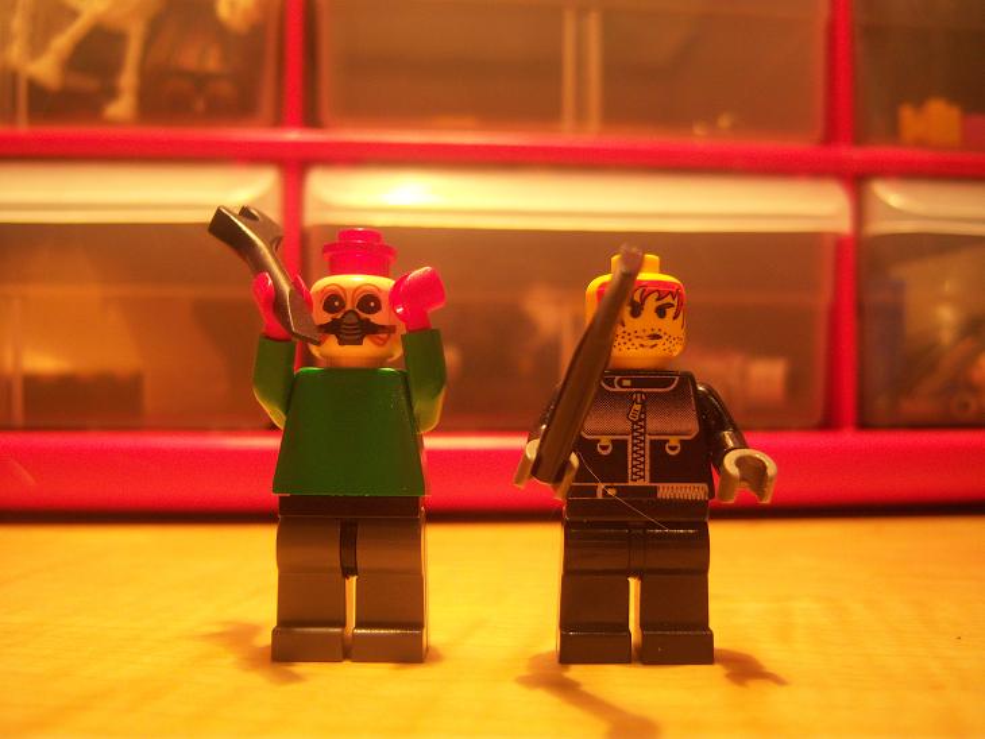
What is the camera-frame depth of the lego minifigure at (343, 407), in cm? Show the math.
Edges: (343, 230), (343, 661)
Real span parallel to the image plane ≈ 4.4 cm
Span in the image = 661 - 230 = 431 px
Focal length ≈ 1020 px
Depth = focal length · real span / span in the image = 1020 · 4.4 / 431 = 10.4 cm
